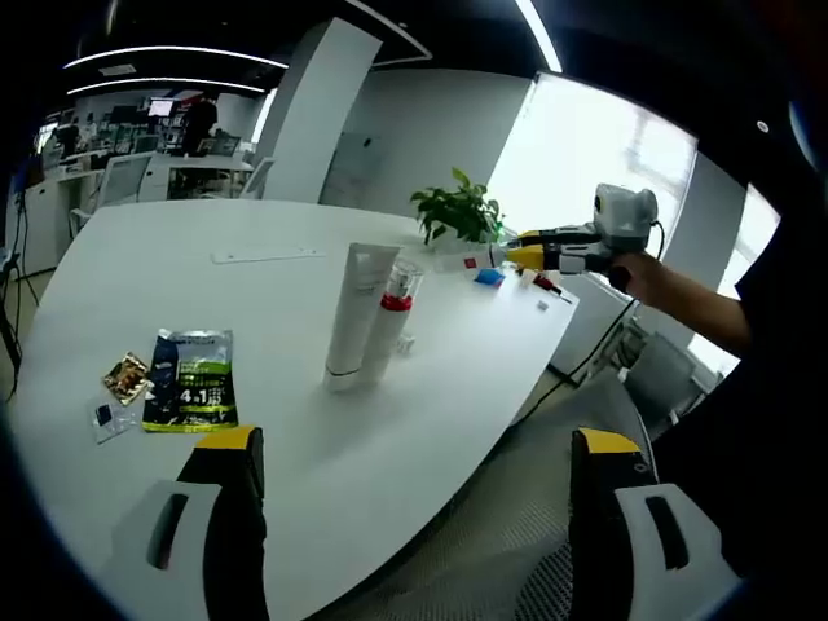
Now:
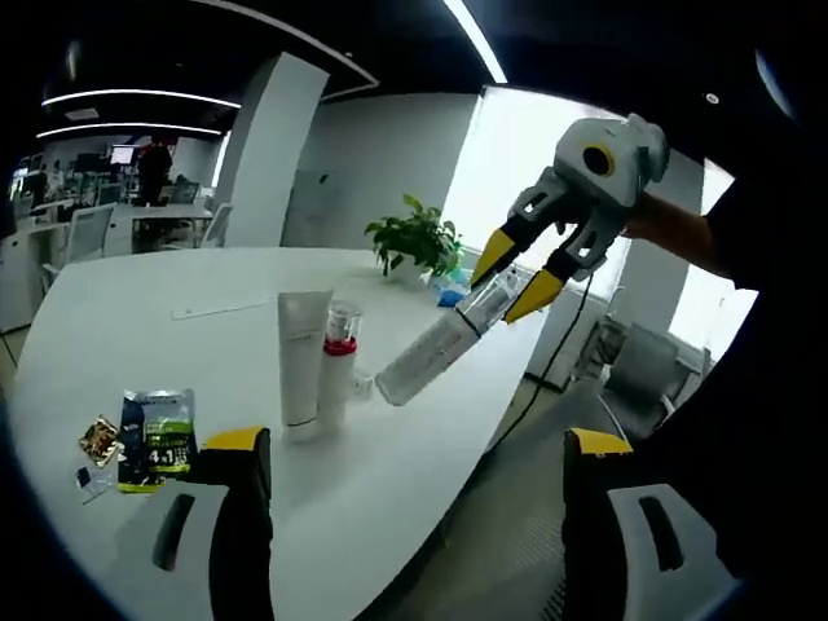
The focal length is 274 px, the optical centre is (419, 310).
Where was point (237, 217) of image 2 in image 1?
[275, 173]
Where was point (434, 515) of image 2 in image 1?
[458, 478]
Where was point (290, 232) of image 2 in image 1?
[330, 192]
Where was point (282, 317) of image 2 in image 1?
[350, 267]
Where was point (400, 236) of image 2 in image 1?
[445, 207]
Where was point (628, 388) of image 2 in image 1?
[639, 397]
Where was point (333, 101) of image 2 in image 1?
[384, 69]
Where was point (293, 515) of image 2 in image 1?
[325, 463]
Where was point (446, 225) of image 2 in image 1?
[491, 204]
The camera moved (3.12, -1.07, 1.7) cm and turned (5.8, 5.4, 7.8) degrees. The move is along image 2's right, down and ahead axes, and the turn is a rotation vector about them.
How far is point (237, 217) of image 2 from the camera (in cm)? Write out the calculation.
In image 1: (275, 173)
Lens distortion: too large to triangulate
Depth by eye ≈ 230.8 cm
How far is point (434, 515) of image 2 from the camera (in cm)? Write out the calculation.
In image 1: (458, 478)
Lens distortion: too large to triangulate
Depth by eye ≈ 23.5 cm
